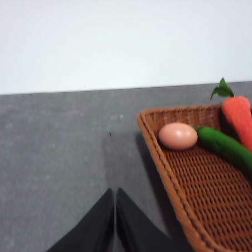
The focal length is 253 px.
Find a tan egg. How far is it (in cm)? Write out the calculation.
Location: (178, 136)
Edges: (178, 122), (178, 150)
Size in pixels = 150 − 122 = 28 px
Real size ≈ 4.5 cm
Depth = focal length × real size ÷ size in pixels = 253 × 4.5 ÷ 28 = 40.7 cm
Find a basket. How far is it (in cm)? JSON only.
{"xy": [200, 190], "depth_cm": 32.3}
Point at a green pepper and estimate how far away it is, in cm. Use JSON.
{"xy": [237, 156], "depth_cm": 35.0}
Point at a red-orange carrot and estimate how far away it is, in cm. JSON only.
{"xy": [248, 131], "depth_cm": 37.2}
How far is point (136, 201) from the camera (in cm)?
32.4
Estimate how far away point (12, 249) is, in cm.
26.7
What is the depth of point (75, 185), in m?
0.36
